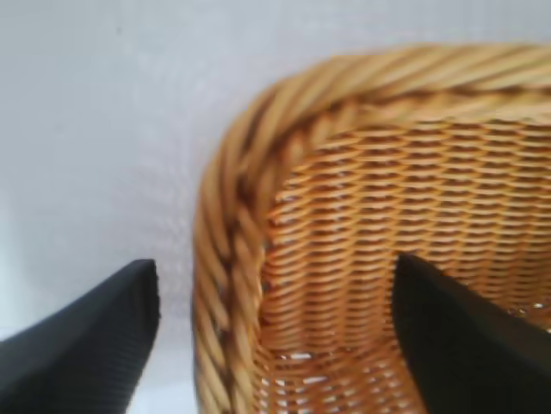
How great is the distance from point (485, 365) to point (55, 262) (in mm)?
155

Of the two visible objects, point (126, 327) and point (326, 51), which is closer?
point (126, 327)

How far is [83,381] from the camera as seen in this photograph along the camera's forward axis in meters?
0.08

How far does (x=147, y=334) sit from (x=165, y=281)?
0.254ft

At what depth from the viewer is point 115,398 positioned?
0.10 metres

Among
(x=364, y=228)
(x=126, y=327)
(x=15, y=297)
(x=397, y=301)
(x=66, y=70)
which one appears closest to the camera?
(x=126, y=327)

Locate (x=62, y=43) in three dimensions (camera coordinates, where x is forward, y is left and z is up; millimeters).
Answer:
(145, 70, 49)

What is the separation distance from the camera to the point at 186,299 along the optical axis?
19.7cm

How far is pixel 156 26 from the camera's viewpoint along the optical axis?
15.1 centimetres

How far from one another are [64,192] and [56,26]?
5.7 centimetres

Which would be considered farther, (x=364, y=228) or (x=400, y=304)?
(x=364, y=228)

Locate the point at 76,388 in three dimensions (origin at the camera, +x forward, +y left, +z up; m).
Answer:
(0.077, 0.035, -0.033)

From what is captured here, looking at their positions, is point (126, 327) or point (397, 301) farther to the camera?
point (397, 301)

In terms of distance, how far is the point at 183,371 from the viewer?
0.21m

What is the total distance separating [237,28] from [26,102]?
7.5cm

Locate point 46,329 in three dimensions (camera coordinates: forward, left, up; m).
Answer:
(0.082, 0.043, -0.024)

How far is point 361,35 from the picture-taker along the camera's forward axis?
17.5 cm

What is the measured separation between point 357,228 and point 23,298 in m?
0.14

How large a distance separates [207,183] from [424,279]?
99 mm

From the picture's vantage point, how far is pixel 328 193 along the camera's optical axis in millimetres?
189

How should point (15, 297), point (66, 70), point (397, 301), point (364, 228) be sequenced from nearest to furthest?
point (397, 301) → point (66, 70) → point (15, 297) → point (364, 228)

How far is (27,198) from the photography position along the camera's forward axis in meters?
0.16

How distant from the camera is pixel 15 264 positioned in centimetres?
16.8
